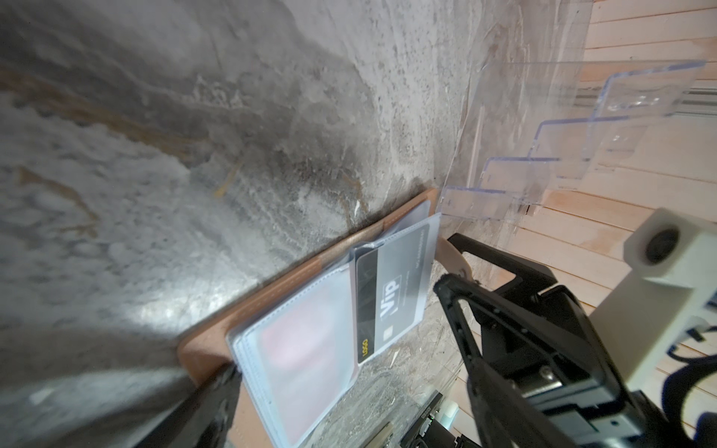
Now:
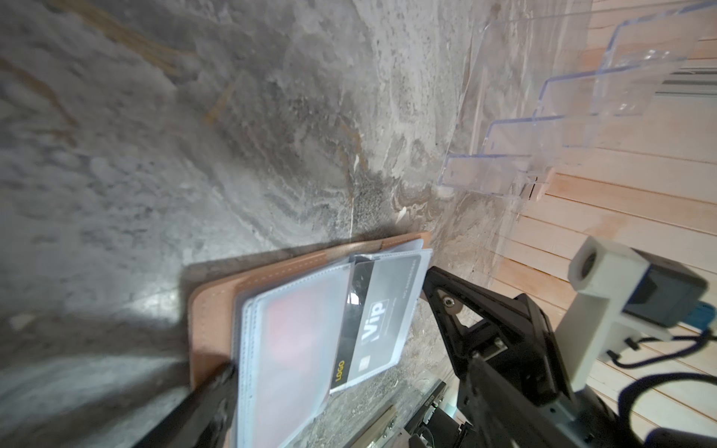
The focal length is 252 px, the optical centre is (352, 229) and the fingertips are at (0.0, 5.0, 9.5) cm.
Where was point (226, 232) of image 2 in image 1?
[231, 289]
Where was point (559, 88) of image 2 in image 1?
[553, 129]
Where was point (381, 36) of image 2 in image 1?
[382, 92]
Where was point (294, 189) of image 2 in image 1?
[297, 240]
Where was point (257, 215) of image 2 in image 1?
[262, 269]
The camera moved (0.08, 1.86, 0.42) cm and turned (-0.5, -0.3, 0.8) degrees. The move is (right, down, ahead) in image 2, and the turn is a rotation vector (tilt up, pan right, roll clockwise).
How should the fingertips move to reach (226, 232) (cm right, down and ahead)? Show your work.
Same point in image 1: (231, 289)
Lens distortion: small
Corrected for the turn = (231, 289) rotated by (0.5, 0.3, -0.8) degrees = (234, 288)
Parallax in y = 288 - 232 = 56 px
Pixels from centre = 288 - 229 = 59 px
Depth = (focal length × move down - pixels from centre × move ahead) / parallax = (252 × 1.86 - 59 × 0.42) / 56 = (468.72 - 24.78) / 56 = 443.94 / 56 = 7.9 cm
Right of the camera = (x - centre x) × depth / focal length = (226 - 352) × 7.9 / 252 = -4.0 cm
Down from the camera = (y - centre y) × depth / focal length = (232 - 229) × 7.9 / 252 = 0.1 cm
Offset = (right, down, depth) - fingertips = (-4.0, 0.1, 7.9) - (0.0, 5.0, 9.5) = (-4.0, -4.9, -1.6) cm
Between the fingers? no
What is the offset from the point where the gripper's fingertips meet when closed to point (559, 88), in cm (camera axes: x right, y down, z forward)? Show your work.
Same point in image 1: (553, 129)
Lens distortion: small
Corrected for the turn = (553, 129) rotated by (0.5, 0.3, -0.8) degrees = (554, 123)
Parallax in y = 123 - 88 = 35 px
Pixels from centre = 123 - 229 = -106 px
Depth = (focal length × move down - pixels from centre × move ahead) / parallax = (252 × 1.86 - (-106) × 0.42) / 35 = (468.72 - (-44.52)) / 35 = 513.24 / 35 = 14.7 cm
Right of the camera ≈ 12.1 cm
Down from the camera ≈ -7.8 cm
Offset = (right, down, depth) - fingertips = (12.1, -7.8, 14.7) - (0.0, 5.0, 9.5) = (12.1, -12.8, 5.2) cm
Between the fingers? no
